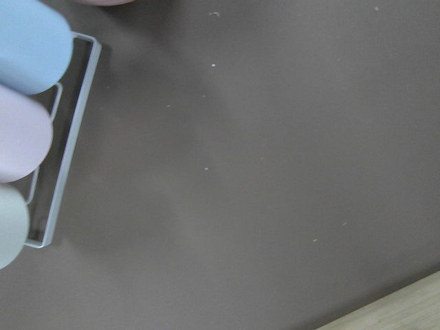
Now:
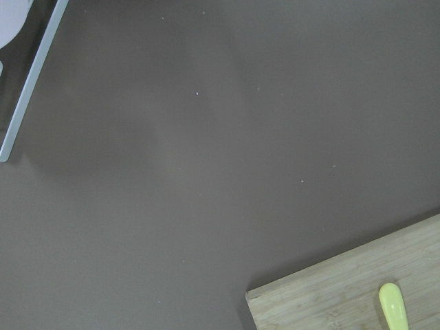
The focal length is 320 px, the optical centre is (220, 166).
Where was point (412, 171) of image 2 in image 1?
[391, 241]
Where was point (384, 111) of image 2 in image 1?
[355, 185]
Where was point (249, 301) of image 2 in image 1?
out of view
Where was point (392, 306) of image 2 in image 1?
out of view
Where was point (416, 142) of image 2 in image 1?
[393, 212]
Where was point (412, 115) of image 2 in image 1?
[385, 185]
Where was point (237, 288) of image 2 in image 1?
out of view
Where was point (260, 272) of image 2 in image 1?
out of view
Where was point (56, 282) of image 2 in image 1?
out of view
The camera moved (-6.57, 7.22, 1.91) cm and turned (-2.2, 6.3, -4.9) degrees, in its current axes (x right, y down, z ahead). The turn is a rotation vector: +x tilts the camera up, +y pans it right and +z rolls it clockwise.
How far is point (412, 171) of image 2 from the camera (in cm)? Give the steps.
In image 1: (391, 241)
Lens distortion: small
With the camera's turn undone = (391, 241) rotated by (2.2, -6.3, 4.9) degrees = (341, 237)
Parallax in x = 341 - 412 = -71 px
Pixels from centre = 341 - 220 = 121 px
Depth = (focal length * move right - pixels from centre * move ahead) / parallax = (320 * (-6.57) - 121 * 1.91) / (-71) = (-2102.4 - 231.11) / (-71) = -2333.51 / (-71) = 32.9 cm
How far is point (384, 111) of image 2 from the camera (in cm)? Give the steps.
In image 1: (355, 185)
Lens distortion: small
With the camera's turn undone = (355, 185) rotated by (2.2, -6.3, 4.9) degrees = (314, 182)
Parallax in y = 182 - 111 = 71 px
Pixels from centre = 182 - 166 = 16 px
Depth = (focal length * move down - pixels from centre * move ahead) / parallax = (320 * 7.22 - 16 * 1.91) / 71 = (2310.4 - 30.56) / 71 = 2279.84 / 71 = 32.1 cm
